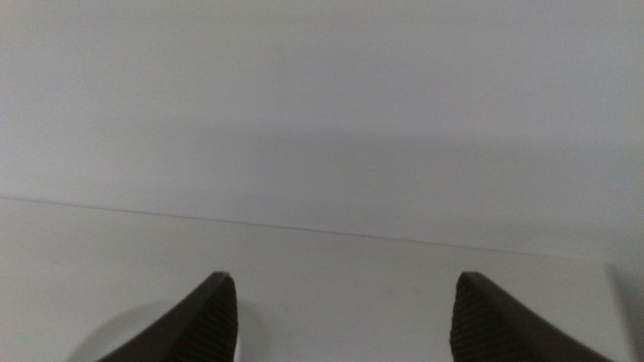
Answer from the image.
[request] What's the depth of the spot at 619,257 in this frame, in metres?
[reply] 0.572
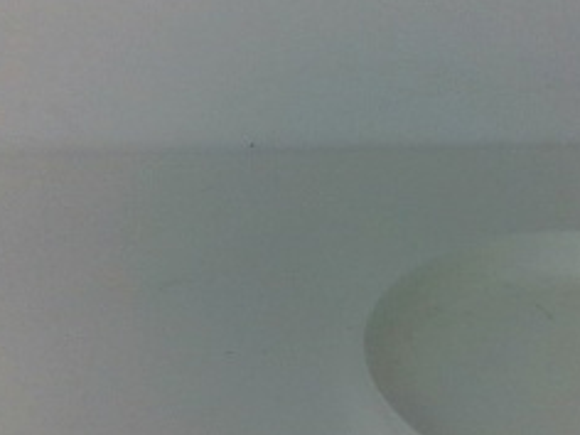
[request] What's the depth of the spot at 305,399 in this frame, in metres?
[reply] 0.415
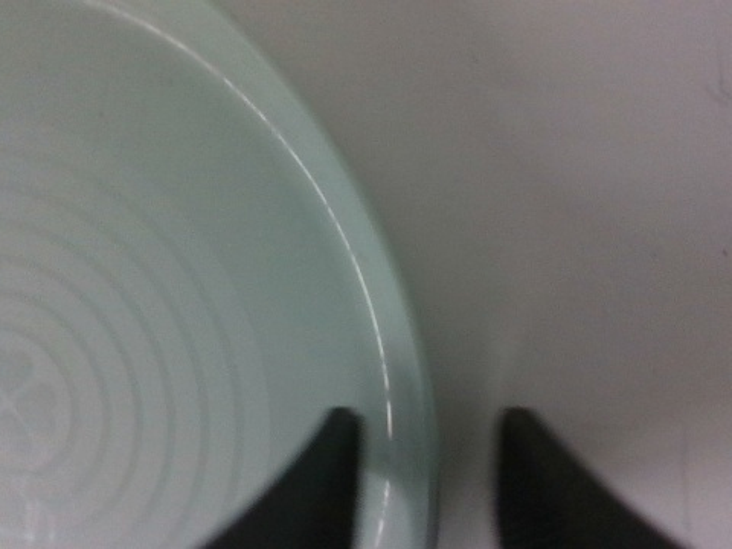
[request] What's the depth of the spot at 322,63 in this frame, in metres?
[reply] 0.113
